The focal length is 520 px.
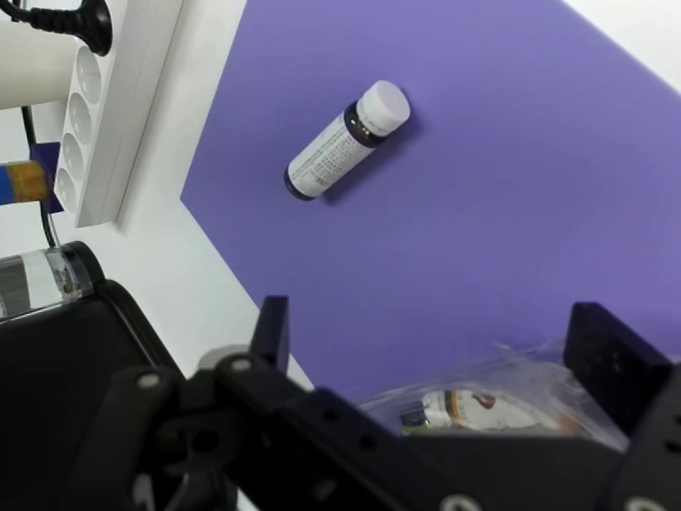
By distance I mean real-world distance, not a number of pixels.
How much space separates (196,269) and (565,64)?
0.317 metres

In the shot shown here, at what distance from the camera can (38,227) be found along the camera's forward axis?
667mm

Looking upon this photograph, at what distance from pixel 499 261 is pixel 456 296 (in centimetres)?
3.1

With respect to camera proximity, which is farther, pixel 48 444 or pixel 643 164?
pixel 48 444

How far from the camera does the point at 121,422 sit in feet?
0.310

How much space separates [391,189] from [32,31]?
378 mm

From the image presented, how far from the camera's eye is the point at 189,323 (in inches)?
18.10

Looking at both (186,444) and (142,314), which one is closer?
(186,444)

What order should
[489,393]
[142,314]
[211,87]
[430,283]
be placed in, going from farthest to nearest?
1. [142,314]
2. [211,87]
3. [430,283]
4. [489,393]

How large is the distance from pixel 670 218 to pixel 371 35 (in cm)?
15.6

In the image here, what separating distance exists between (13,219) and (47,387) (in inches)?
15.24

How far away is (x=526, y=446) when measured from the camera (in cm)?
9.4

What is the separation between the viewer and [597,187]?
8.16 inches

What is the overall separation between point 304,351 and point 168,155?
0.190 m

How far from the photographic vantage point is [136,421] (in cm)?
9.4

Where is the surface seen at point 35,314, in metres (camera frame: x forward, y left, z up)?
(0.512, 0.301, -0.059)

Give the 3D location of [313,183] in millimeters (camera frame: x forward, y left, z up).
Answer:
(279, 14, 39)

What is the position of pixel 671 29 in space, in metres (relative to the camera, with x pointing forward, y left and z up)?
(0.180, -0.113, 0.077)

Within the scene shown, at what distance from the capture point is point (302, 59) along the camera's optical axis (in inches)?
11.44

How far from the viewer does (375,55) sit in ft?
0.848

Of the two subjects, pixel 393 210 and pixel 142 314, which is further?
pixel 142 314

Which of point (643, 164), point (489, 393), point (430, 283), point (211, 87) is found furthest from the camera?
point (211, 87)

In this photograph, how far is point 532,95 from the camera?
214 mm
